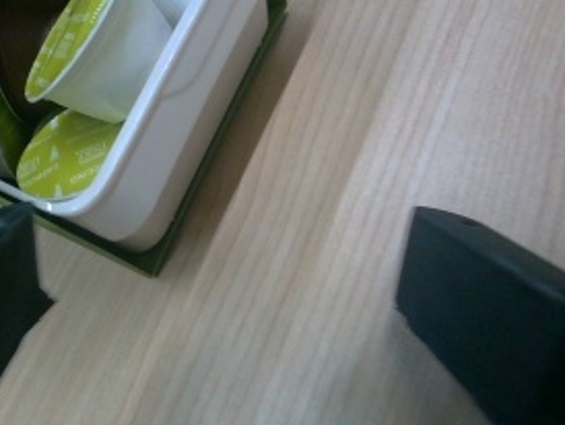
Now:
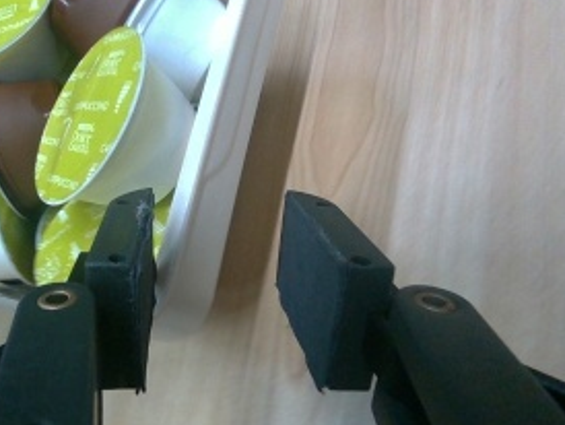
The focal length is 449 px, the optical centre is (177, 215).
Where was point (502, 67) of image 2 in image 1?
out of view
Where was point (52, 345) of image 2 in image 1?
on the gripper
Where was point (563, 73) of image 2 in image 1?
out of view
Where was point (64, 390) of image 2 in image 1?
on the gripper
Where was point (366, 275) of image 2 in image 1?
on the gripper
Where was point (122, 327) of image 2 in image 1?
on the gripper
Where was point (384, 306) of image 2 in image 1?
on the gripper
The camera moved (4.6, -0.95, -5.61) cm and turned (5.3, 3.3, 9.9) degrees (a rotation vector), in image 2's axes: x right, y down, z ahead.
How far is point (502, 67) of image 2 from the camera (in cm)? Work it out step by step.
Same point in image 1: out of view, so can't triangulate
Estimated depth: about 12.8 cm
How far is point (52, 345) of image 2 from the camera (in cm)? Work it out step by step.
Same point in image 1: it moves with the camera, so can't triangulate
Estimated depth: about 6.1 cm
